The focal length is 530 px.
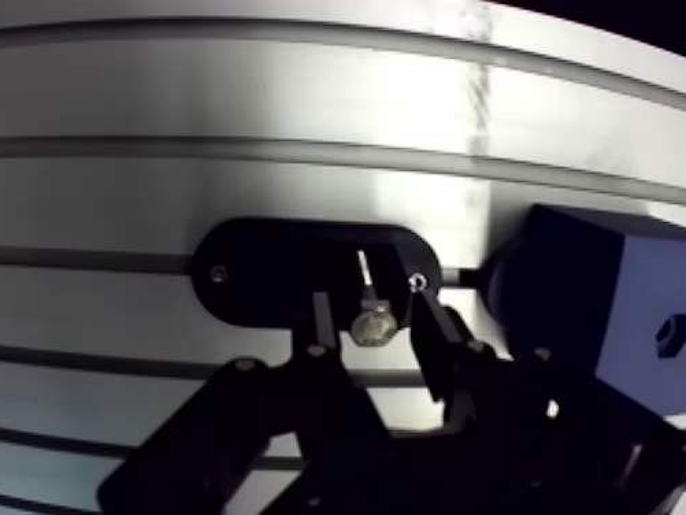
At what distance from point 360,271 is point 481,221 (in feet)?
0.211

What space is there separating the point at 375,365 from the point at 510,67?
14.7cm

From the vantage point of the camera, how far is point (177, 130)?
201mm

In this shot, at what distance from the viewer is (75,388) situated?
0.222 m

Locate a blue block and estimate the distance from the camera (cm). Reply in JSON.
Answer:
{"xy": [588, 295], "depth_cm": 18.3}

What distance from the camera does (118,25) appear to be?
0.191 m

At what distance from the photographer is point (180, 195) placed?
0.208m

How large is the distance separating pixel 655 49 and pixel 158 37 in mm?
238

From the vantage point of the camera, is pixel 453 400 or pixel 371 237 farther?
pixel 371 237

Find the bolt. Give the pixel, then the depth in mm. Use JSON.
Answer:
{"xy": [373, 328], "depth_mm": 178}

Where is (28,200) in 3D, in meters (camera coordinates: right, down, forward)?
(-0.136, -0.025, 0.198)

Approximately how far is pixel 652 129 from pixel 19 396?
1.135ft

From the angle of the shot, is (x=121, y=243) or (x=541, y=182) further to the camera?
(x=541, y=182)

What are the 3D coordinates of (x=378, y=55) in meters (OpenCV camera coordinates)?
(0.016, -0.082, 0.204)

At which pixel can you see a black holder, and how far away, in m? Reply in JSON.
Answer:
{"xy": [264, 267], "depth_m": 0.209}

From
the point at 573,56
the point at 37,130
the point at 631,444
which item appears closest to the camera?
the point at 631,444

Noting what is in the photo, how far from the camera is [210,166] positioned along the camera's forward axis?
207 mm

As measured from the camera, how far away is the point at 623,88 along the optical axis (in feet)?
0.749

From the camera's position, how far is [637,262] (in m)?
0.166

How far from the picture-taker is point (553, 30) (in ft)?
0.692
